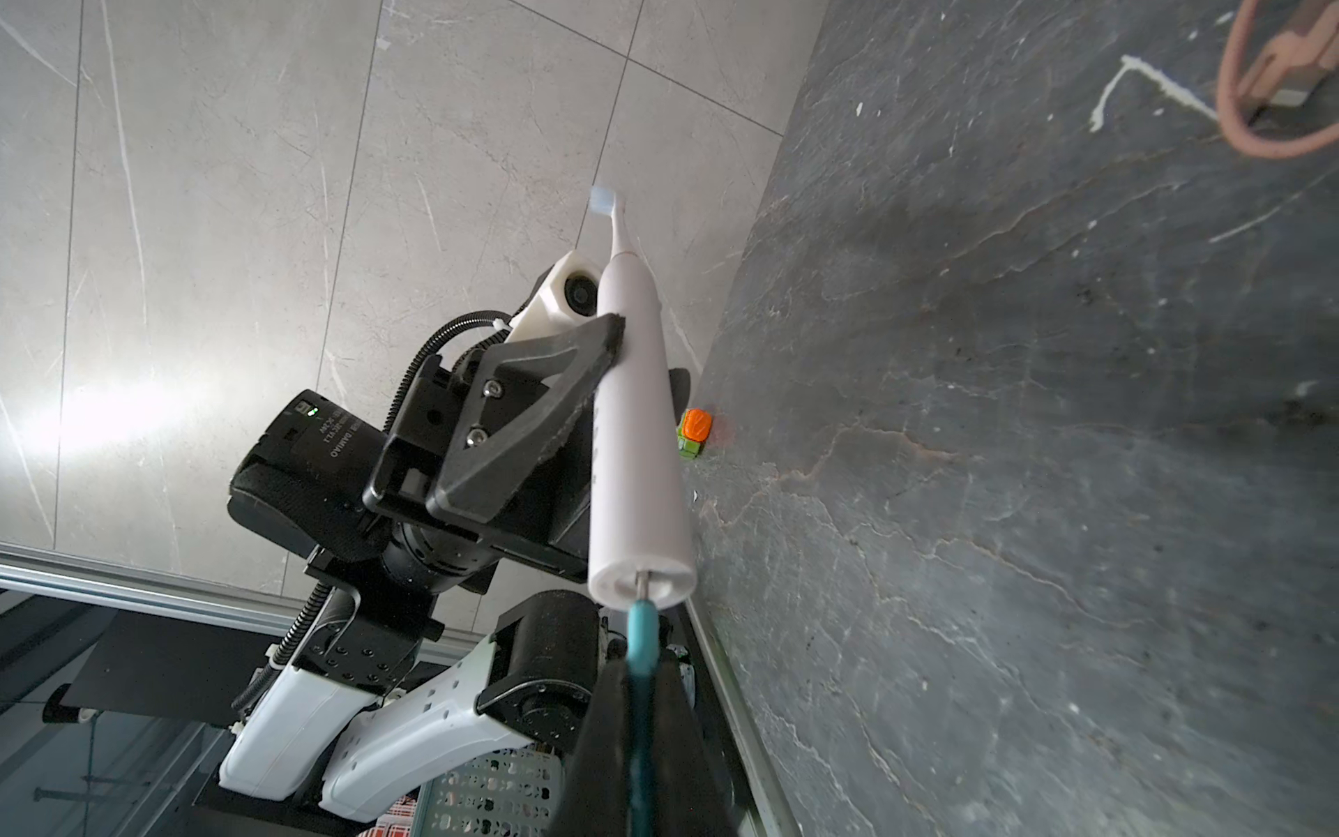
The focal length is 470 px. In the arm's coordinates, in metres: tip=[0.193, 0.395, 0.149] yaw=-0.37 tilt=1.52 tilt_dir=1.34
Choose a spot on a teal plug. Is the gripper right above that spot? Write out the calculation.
Teal plug: at (644, 631)
Where the gripper would land: (1129, 799)
Gap right in the image ≈ 0.012 m (as if seen from straight overhead; perspective puts the point's pixel left of the landing spot)
Gap up in the image ≈ 0.003 m
Image right, in the arm's axes = (cos(yaw), sin(yaw)) = (cos(-0.37), sin(-0.37)) = (0.932, -0.362)
Image up, in the arm's axes = (-sin(yaw), cos(yaw)) = (0.362, 0.932)
Move = gap right * image right + gap up * image up = 0.012 * (0.932, -0.362) + 0.003 * (0.362, 0.932) = (0.012, -0.002) m
Target = tip + move = (0.193, 0.395) + (0.012, -0.002) = (0.205, 0.393) m
Length of the move = sqrt(0.012^2 + (-0.002)^2) = 0.012 m
Lined up (within 0.02 m)? 0.012 < 0.02, so yes
